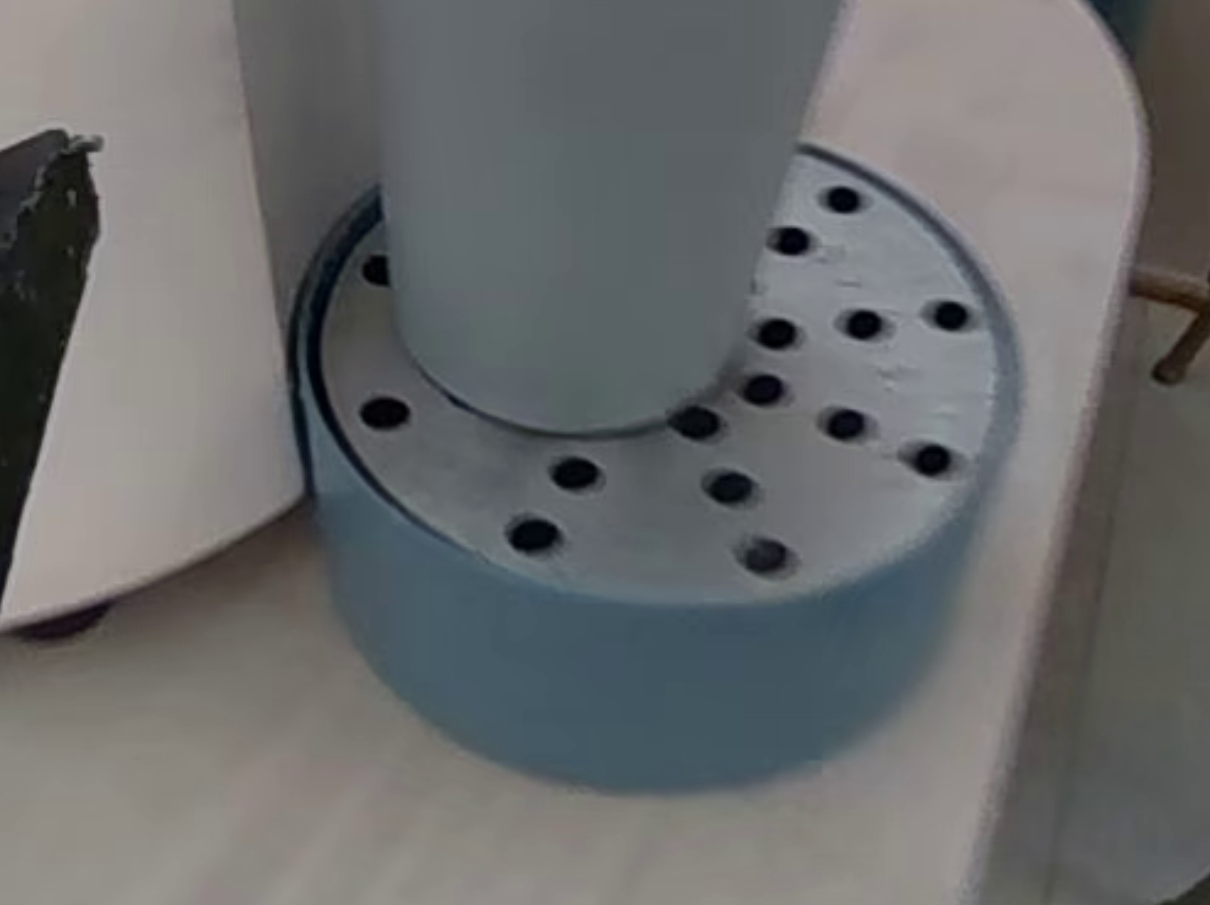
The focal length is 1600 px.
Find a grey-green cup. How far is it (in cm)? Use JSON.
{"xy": [597, 13], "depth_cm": 21.3}
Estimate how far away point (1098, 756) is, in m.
1.092
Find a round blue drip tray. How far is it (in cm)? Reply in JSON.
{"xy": [656, 528], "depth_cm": 25.5}
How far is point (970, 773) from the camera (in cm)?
27.1
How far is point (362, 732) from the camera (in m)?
0.281
